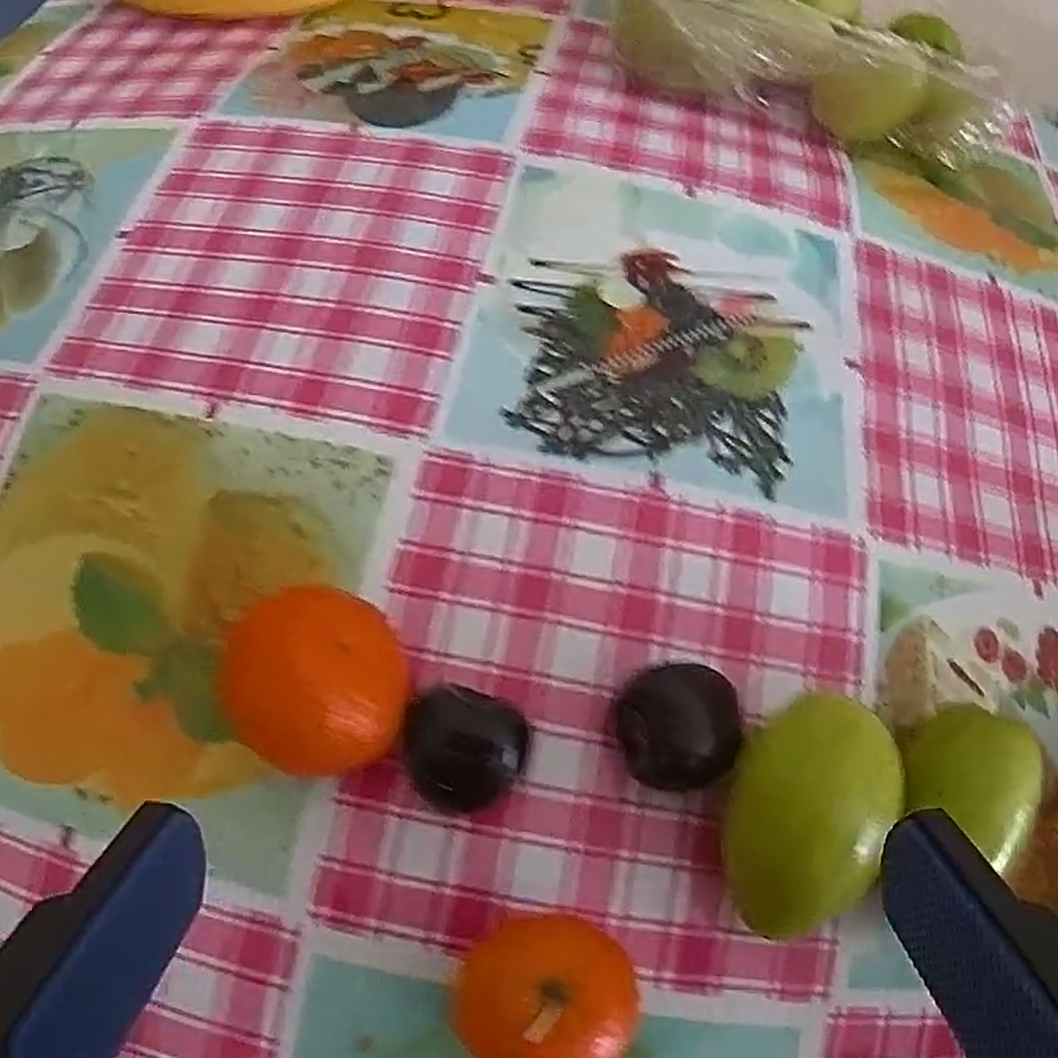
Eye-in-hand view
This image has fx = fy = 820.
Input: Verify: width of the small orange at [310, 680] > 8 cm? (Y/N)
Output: N.
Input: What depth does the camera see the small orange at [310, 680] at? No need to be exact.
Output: 16 cm.
